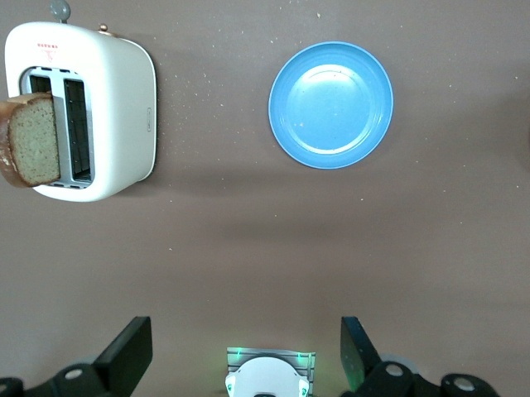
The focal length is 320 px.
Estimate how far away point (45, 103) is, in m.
0.387
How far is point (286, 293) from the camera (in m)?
0.656
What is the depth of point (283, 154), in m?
0.567
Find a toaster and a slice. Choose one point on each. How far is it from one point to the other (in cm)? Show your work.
Toaster: pixel (98, 74), depth ~ 38.4 cm
Slice: pixel (28, 132), depth ~ 36.4 cm
Difference in the image plane ~ 10.2 cm
Depth difference = 38.4 - 36.4 = 2.0 cm
Straight-line distance = sqrt(difference in the image plane**2 + depth difference**2) = sqrt(10.2**2 + 2.0**2) = 10.4 cm
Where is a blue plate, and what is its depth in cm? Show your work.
Position in the image: (332, 99)
Opposite edges: (285, 150), (376, 59)
Size in pixels = sqrt((376 - 285)**2 + (150 - 59)**2) = 129 px
Actual size ~ 19.7 cm
Distance from the camera = focal length * actual size / size in pixels = 320 * 19.7 / 129 = 48.9 cm
